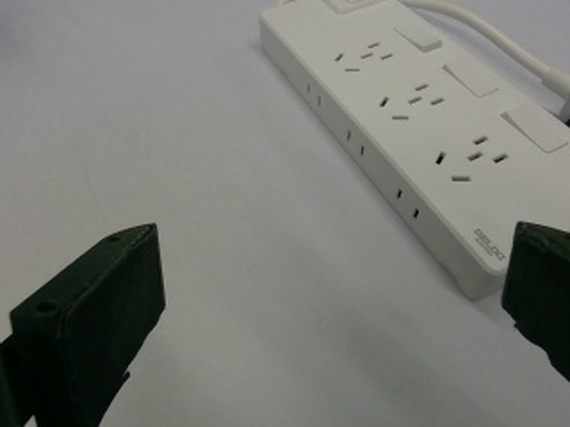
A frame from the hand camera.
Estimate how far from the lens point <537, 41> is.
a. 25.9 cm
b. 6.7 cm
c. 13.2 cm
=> a
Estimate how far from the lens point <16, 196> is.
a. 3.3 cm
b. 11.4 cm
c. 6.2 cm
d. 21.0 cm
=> d
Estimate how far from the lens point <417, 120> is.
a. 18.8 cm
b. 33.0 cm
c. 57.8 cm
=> a
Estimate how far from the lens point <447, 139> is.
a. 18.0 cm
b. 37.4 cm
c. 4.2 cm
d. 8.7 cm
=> a
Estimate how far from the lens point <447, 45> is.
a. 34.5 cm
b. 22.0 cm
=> b
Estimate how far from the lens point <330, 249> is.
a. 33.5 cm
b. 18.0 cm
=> b
